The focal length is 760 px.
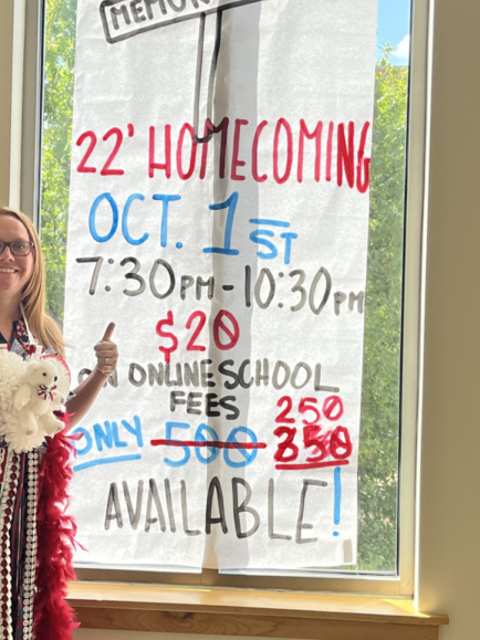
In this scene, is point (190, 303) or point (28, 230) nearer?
point (28, 230)

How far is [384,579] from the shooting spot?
213 cm

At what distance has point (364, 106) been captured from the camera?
2.09 m

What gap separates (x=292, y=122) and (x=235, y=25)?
0.31 m

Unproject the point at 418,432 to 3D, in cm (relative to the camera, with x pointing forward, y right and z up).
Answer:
(204, 47, -30)

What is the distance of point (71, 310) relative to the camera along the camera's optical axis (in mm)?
2101

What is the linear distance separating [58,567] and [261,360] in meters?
0.76

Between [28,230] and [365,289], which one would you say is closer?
[28,230]

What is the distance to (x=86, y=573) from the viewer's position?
6.90 ft

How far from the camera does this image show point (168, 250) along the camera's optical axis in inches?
82.4

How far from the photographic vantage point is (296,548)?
2112 mm

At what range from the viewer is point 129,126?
2.08 m

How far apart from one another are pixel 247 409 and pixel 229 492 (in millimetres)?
231

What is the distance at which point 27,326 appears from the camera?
1725 mm

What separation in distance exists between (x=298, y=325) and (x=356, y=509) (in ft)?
1.73

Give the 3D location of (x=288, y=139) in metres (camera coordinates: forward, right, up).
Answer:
(2.08, 0.13, 0.50)

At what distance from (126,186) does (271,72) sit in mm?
510

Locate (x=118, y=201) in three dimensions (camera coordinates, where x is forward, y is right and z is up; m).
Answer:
(2.09, -0.34, 0.33)

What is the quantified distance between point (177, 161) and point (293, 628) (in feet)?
4.15

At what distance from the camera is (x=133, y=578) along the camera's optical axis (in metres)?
2.12

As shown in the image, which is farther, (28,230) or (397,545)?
(397,545)
